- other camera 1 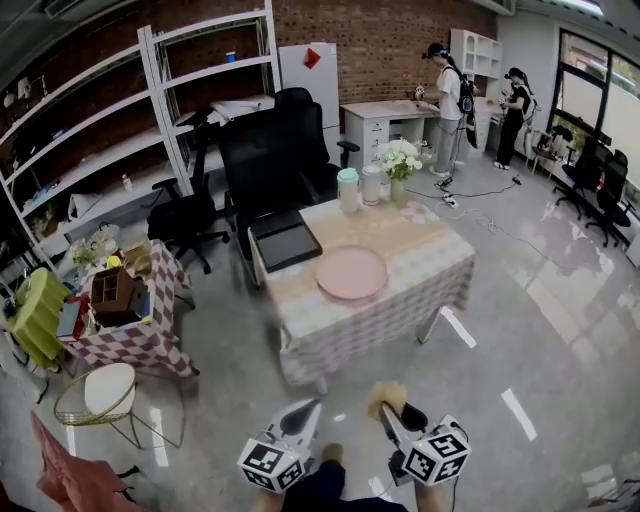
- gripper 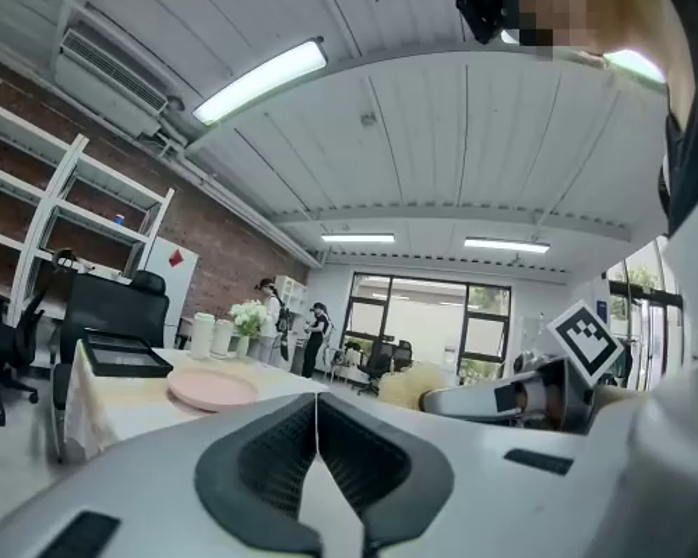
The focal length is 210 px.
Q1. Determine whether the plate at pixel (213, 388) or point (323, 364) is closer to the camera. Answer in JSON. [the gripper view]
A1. {"estimate": "plate at pixel (213, 388)"}

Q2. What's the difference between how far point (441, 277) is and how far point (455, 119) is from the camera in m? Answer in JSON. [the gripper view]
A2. {"estimate_m": 3.0}

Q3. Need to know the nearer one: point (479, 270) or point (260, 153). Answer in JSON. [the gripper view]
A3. {"estimate": "point (260, 153)"}

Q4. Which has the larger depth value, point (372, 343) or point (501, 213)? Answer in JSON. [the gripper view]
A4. {"estimate": "point (372, 343)"}

